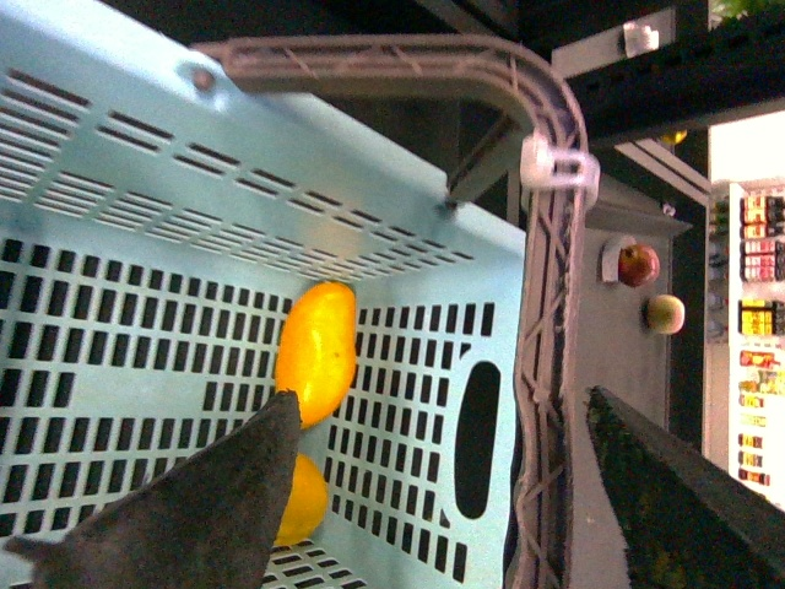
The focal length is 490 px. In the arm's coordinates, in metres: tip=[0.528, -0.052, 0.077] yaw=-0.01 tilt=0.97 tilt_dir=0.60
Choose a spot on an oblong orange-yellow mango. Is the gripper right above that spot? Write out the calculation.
Oblong orange-yellow mango: at (315, 350)
Where the gripper would land: (23, 318)
Error right in the image ≈ 0.168 m
Error up in the image ≈ -0.026 m
Image right, in the arm's axes = (cos(yaw), sin(yaw)) = (cos(-0.01), sin(-0.01)) = (1.000, -0.010)
Image up, in the arm's axes = (-sin(yaw), cos(yaw)) = (0.010, 1.000)
Move = error right × image right + error up × image up = 0.168 × (1.000, -0.010) + (-0.026) × (0.010, 1.000) = (0.168, -0.028) m
Target = tip + move = (0.528, -0.052) + (0.168, -0.028) = (0.696, -0.080) m
Length of the move = √(0.168² + (-0.028)²) = 0.170 m
Lined up (within 0.02 m)? 0.170 ≥ 0.02, so no
